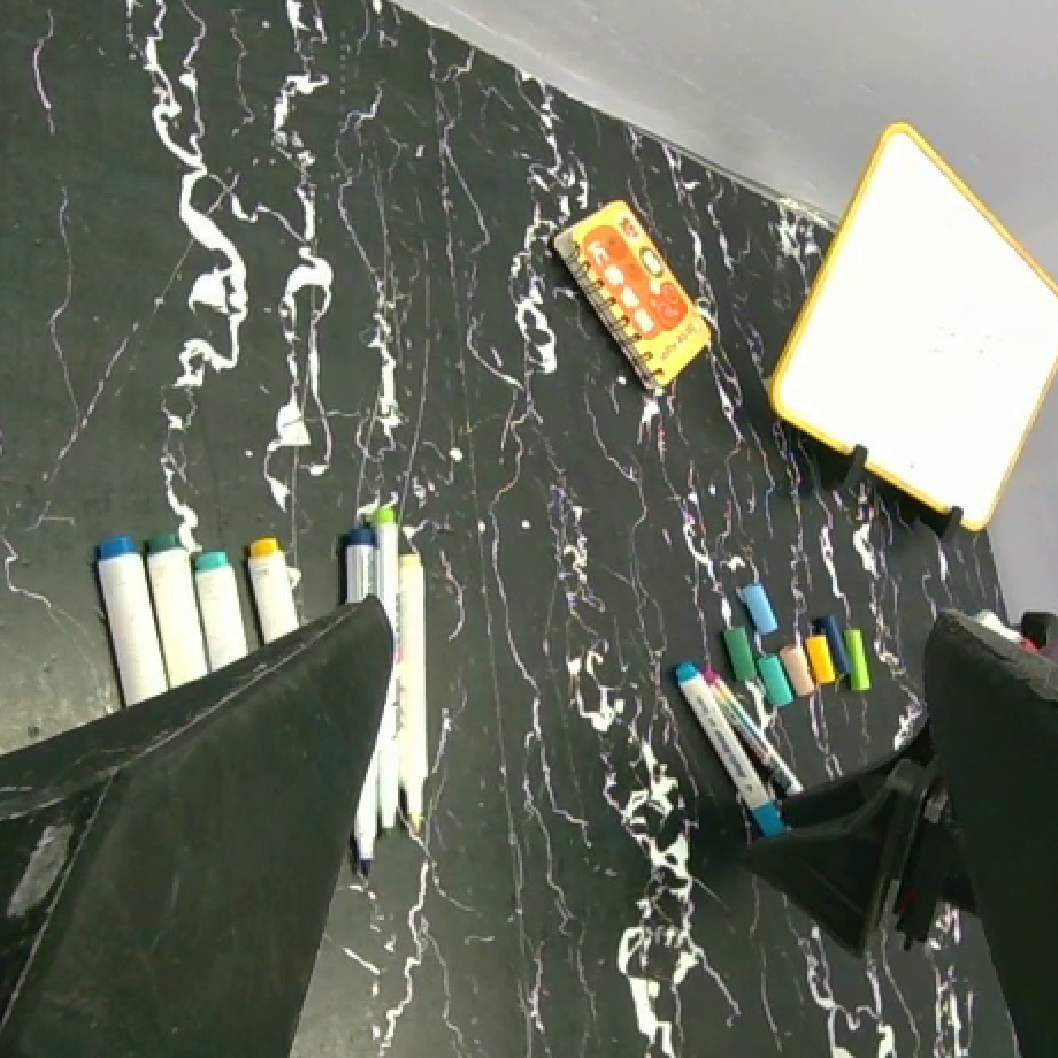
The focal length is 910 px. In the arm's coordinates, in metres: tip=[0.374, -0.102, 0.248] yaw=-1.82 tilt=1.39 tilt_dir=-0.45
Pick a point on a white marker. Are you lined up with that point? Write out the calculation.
White marker: at (123, 576)
Where the gripper would land, going straight down: (138, 769)
Offset right in the image ≈ -0.022 m
Offset up in the image ≈ 0.061 m
Image right, in the arm's axes = (cos(yaw), sin(yaw)) = (cos(-1.82), sin(-1.82)) = (-0.247, -0.969)
Image up, in the arm's axes = (-sin(yaw), cos(yaw)) = (0.969, -0.247)
Move = offset right * image right + offset up * image up = -0.022 * (-0.247, -0.969) + 0.061 * (0.969, -0.247) = (0.065, 0.006) m
Goal = tip + move = (0.374, -0.102) + (0.065, 0.006) = (0.439, -0.096) m
Distance to move = sqrt(0.065^2 + 0.006^2) = 0.065 m
Lined up (within 0.02 m)? 0.065 >= 0.02, so no
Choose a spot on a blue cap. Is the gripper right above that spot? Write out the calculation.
Blue cap: at (767, 817)
Where the gripper would land, going straight down: (138, 769)
Offset right in the image ≈ 0.324 m
Offset up in the image ≈ 0.010 m (measured parallel to the ground, though from here the point appears below the landing spot)
Image right, in the arm's axes = (cos(yaw), sin(yaw)) = (cos(-1.82), sin(-1.82)) = (-0.247, -0.969)
Image up, in the arm's axes = (-sin(yaw), cos(yaw)) = (0.969, -0.247)
Move = offset right * image right + offset up * image up = 0.324 * (-0.247, -0.969) + 0.010 * (0.969, -0.247) = (-0.070, -0.316) m
Goal = tip + move = (0.374, -0.102) + (-0.070, -0.316) = (0.304, -0.418) m
Distance to move = sqrt((-0.070)^2 + (-0.316)^2) = 0.324 m
Lined up (within 0.02 m)? 0.324 >= 0.02, so no
